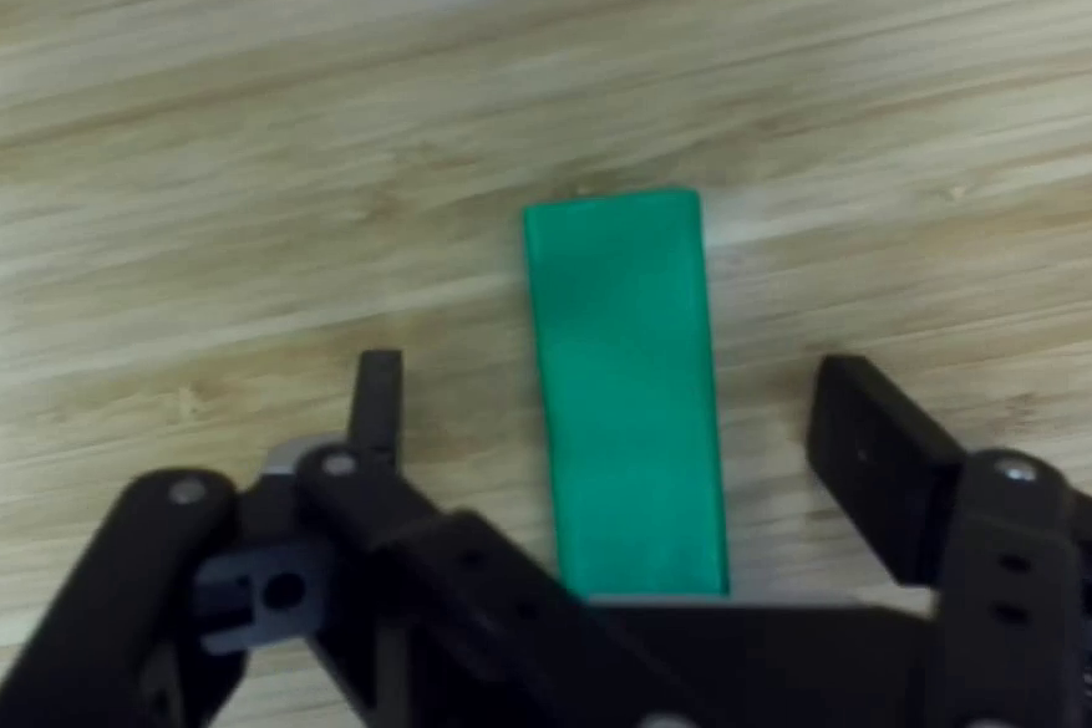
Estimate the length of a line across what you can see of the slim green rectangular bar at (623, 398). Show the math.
Physical span ≈ 2.8 cm
Endpoints: (541, 406), (715, 391)
Span in pixels = √((715 − 541)² + (406 − 391)²) = 175 px
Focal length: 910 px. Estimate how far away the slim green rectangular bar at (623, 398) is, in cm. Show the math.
Depth = focal length × physical span / span in pixels = 910 × 2.8 / 175 = 14.6 cm
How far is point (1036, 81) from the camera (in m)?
0.158
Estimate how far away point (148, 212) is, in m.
0.169
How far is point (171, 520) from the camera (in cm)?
10.6
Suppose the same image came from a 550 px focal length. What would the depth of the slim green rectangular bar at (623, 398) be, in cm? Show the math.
Depth = focal length × physical span / span in pixels = 550 × 2.8 / 175 = 8.8 cm
